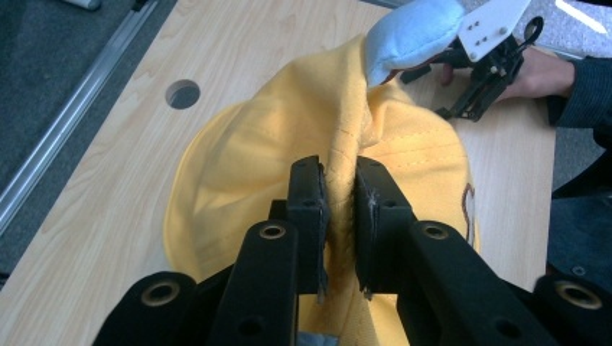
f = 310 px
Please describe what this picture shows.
A black gripper pinches a yellow fabric item with a light blue part on a pale wooden surface, while a person's hand holds another black mechanical device nearby.
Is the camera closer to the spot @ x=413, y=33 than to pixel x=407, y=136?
Yes.
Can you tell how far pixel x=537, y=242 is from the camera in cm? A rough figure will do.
Approximately 38 centimetres.
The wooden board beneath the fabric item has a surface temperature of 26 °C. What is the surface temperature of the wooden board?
26 °C
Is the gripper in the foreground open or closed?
The gripper is closed on a fold of yellow fabric.
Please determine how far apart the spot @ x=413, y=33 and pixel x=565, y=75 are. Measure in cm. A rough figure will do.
Approximately 42 centimetres.
